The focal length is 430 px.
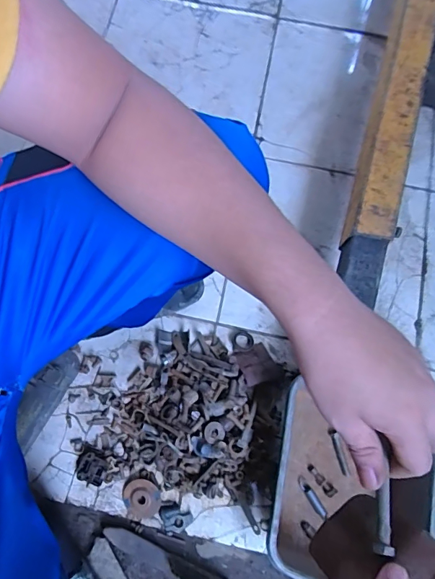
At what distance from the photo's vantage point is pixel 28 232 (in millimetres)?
407

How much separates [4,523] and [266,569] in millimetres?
541

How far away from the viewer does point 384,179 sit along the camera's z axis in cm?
82.1

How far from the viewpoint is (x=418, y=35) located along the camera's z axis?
0.926 meters

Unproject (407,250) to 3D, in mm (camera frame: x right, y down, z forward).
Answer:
(394, -75, 961)

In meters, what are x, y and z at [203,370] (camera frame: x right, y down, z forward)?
(-0.031, 0.159, 0.803)

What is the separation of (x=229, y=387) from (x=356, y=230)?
0.358m

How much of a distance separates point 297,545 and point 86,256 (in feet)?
2.119

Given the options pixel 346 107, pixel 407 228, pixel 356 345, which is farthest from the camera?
pixel 346 107

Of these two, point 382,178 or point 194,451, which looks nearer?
point 194,451

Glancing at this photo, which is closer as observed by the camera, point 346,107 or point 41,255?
point 41,255

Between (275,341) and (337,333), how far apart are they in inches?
22.20

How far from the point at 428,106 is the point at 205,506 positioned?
0.999 m

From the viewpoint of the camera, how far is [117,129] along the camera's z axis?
334mm

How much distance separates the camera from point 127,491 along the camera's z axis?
2.403 feet

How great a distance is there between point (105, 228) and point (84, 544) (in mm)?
591

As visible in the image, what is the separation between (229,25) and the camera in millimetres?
1096

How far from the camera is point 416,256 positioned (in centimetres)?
95.9

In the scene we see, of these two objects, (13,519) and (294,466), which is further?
(294,466)

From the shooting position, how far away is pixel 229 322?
0.862 metres

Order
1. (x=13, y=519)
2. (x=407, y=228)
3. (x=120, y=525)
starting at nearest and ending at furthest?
1. (x=13, y=519)
2. (x=120, y=525)
3. (x=407, y=228)

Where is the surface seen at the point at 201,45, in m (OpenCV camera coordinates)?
(-0.046, -0.573, 1.068)

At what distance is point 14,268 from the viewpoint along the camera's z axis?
1.350 feet
